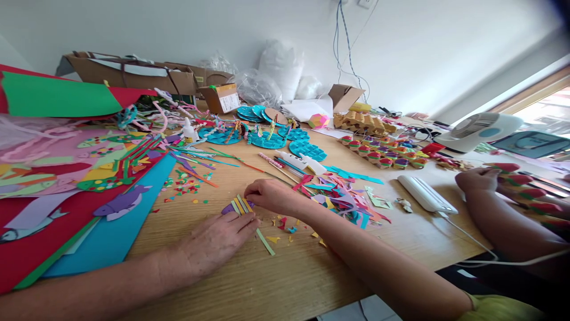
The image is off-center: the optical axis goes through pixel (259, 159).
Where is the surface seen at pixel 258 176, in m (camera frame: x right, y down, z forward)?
(-0.003, 0.057, 0.357)

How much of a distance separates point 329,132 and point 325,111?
223 millimetres

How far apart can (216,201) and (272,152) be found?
0.853ft

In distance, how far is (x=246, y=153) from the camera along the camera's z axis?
43.0 centimetres

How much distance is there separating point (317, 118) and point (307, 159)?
368mm

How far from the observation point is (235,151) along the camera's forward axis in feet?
1.404

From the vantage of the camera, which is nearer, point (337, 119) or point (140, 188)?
point (140, 188)

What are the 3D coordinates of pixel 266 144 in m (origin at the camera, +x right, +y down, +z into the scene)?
(0.021, -0.067, 0.474)

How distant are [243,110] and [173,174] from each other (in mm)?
514

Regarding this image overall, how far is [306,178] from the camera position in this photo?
365 mm

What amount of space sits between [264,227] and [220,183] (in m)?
0.149

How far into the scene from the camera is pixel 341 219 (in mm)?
191

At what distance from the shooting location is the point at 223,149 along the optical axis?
430mm

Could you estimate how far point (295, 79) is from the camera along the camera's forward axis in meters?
0.826

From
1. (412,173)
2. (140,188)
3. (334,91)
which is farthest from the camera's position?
(334,91)

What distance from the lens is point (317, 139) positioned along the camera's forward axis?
0.635 m

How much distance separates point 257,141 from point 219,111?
0.306 metres

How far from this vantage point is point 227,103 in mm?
604

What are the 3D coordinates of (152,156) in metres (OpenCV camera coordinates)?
(-0.264, -0.012, 0.343)

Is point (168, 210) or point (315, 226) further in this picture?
point (168, 210)

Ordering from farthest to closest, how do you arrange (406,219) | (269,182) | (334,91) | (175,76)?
1. (334,91)
2. (175,76)
3. (406,219)
4. (269,182)

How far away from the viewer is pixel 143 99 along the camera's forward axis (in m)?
0.487

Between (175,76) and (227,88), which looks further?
(227,88)
